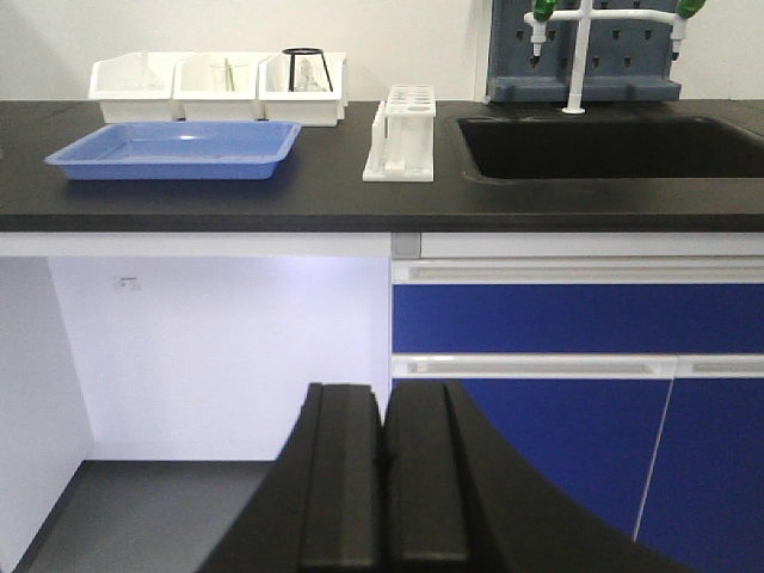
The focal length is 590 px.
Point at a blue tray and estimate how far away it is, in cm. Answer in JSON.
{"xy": [158, 149], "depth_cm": 100.3}
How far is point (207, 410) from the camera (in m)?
1.30
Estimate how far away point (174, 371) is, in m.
1.26
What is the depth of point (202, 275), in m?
1.17
